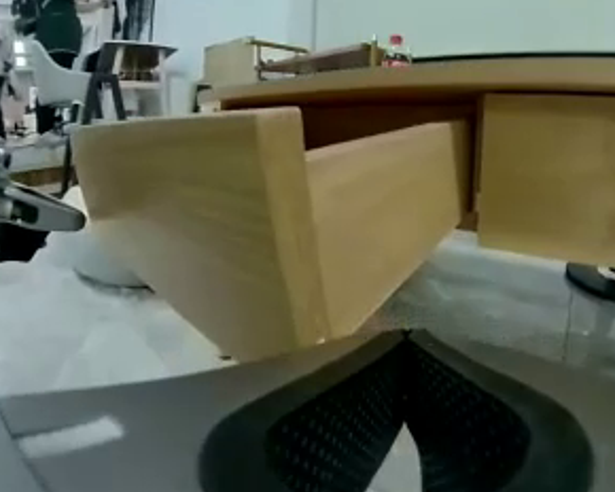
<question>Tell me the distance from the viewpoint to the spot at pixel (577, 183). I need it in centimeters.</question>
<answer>Approx. 15.0 cm.</answer>
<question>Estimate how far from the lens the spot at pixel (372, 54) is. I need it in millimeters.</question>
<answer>Approx. 887 mm.</answer>
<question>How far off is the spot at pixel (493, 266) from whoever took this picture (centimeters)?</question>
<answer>Approx. 77.1 cm.</answer>
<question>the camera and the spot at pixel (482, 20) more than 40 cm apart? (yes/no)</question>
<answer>Yes.</answer>
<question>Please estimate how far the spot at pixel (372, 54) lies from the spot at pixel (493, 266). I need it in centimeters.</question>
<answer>Approx. 75.2 cm.</answer>
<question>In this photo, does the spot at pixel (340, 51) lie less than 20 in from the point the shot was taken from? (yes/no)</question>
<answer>No.</answer>
